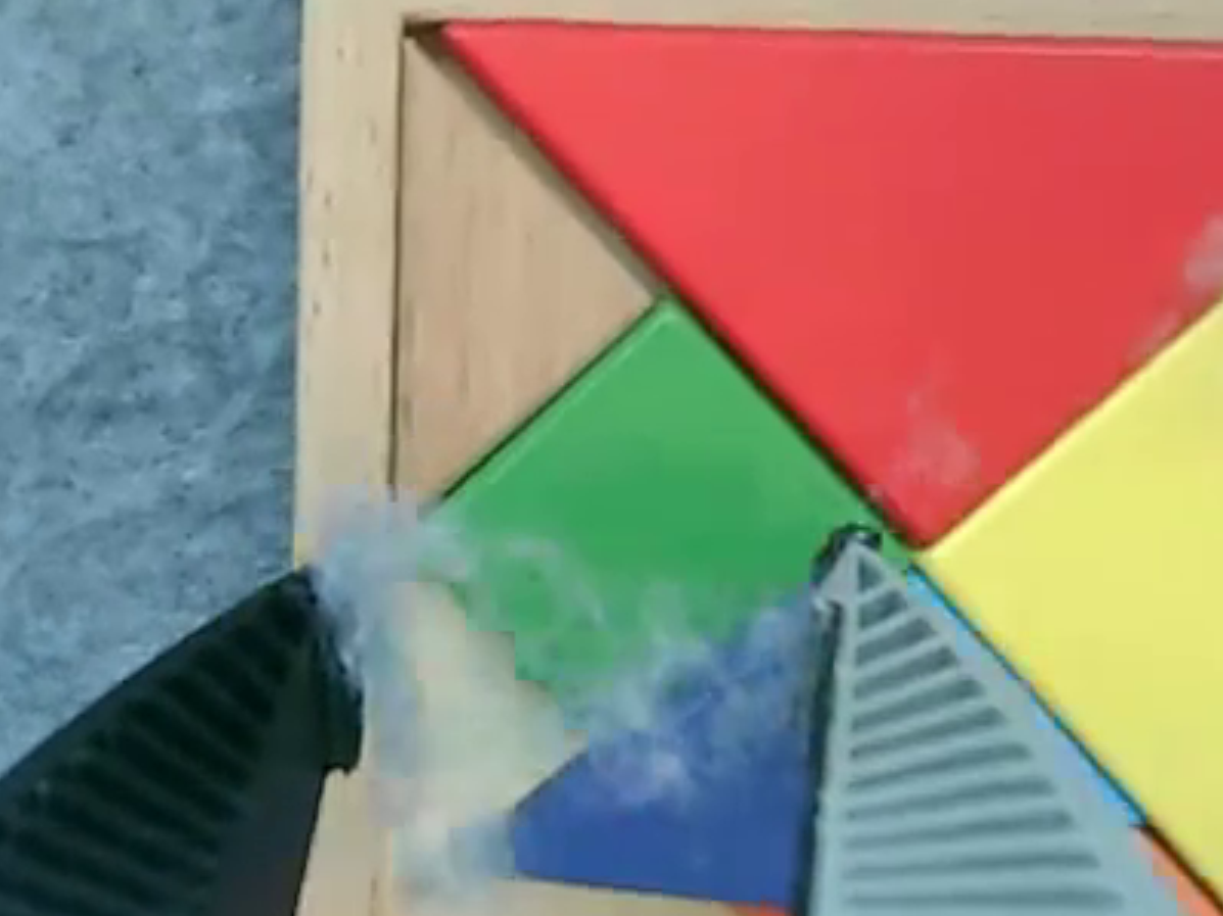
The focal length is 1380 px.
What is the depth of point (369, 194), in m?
0.132
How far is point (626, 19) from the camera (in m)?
0.130
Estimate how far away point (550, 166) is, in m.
0.131
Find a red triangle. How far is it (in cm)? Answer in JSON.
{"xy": [945, 234], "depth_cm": 13.0}
